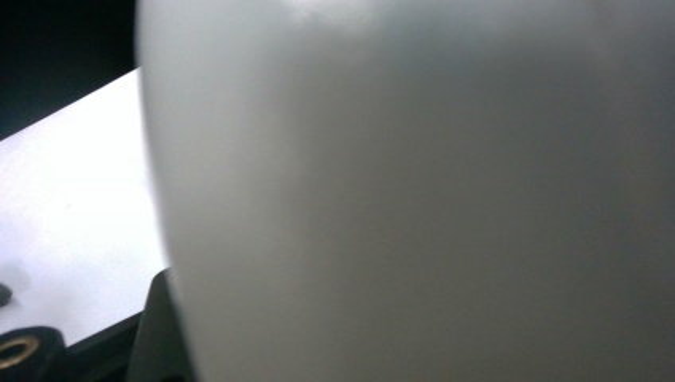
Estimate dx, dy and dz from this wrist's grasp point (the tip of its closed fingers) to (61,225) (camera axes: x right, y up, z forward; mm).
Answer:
(-274, -27, 218)

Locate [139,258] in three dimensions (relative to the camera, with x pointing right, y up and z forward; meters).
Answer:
(-0.177, -0.061, 0.309)

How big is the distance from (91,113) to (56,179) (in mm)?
108

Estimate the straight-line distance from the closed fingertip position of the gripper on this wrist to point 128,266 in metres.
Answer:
0.278

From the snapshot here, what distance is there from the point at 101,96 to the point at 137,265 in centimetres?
27.9

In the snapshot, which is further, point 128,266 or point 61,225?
point 61,225

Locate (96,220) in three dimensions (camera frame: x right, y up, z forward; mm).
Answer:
(-234, -29, 334)

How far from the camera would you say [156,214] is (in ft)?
1.103

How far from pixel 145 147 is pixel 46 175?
102mm

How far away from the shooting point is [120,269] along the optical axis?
302mm

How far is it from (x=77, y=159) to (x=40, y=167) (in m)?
0.036

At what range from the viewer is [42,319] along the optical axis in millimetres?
275

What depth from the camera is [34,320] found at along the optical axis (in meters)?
0.274

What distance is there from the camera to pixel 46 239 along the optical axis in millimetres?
320

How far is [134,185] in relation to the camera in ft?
1.186

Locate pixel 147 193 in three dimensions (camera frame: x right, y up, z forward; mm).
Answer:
(-195, -3, 355)

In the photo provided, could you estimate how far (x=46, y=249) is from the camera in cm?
31.4

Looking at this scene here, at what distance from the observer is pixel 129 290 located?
29.0 cm

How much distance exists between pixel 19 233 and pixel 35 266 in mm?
48

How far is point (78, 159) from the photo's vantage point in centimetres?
38.3

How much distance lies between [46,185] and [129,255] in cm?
14.2
